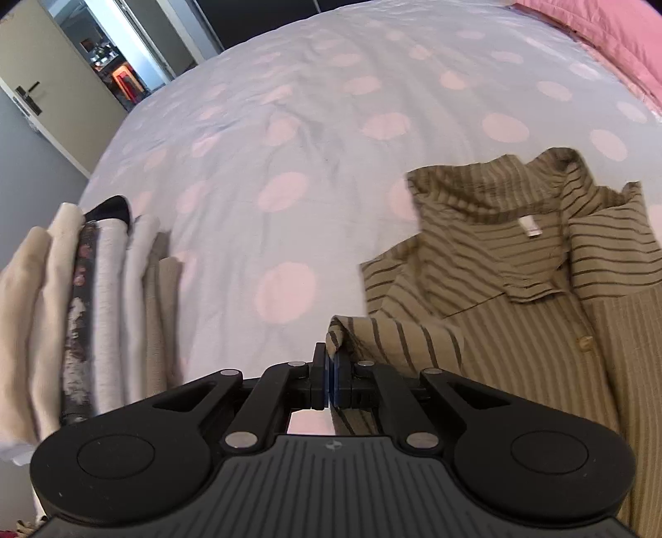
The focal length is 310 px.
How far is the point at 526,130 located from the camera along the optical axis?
1.026 feet

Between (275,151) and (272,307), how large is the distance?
0.779 ft

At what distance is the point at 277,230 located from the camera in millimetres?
338

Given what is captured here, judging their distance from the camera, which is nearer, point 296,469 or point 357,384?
point 296,469

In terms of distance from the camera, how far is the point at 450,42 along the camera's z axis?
0.46 metres

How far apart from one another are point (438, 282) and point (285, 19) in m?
1.76

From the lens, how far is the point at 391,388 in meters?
0.08

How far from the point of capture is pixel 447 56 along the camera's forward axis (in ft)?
1.43

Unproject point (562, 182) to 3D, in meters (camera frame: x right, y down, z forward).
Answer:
(0.231, -0.092, 0.245)

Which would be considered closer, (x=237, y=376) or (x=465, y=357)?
(x=237, y=376)

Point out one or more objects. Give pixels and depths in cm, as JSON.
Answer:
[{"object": "piles", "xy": [91, 311], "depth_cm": 22.2}, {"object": "bed", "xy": [290, 144], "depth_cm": 40.7}, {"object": "shirt", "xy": [517, 289], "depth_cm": 22.0}]

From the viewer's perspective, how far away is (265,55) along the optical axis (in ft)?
2.13

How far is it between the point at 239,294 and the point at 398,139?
26.5 centimetres

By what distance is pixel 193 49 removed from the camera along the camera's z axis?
49.81 inches

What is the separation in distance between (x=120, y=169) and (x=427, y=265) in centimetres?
76.0

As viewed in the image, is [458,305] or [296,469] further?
[458,305]

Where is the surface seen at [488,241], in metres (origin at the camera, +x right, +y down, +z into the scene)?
(0.130, -0.026, 0.243)

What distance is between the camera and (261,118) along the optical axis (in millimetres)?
468
